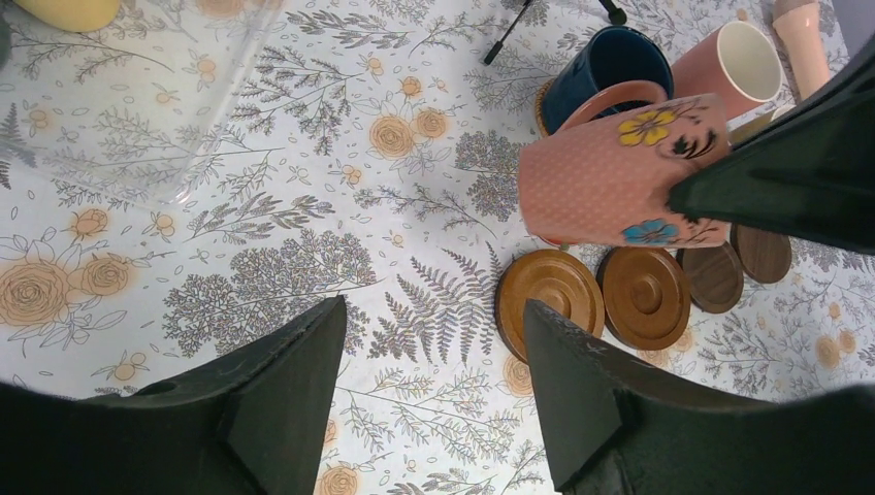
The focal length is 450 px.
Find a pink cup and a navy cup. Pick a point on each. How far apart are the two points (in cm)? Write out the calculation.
Pink cup: at (739, 52), depth ≈ 42.7 cm
Navy cup: at (621, 57), depth ≈ 40.2 cm
Offset in the image plane ≈ 12.6 cm
Depth offset = 42.7 − 40.2 = 2.5 cm
Total distance = √(offset in the image plane² + depth offset²) = √(12.6² + 2.5²) = 12.8 cm
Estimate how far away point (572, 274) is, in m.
0.414
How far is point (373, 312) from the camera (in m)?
0.357
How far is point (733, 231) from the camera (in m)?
0.506
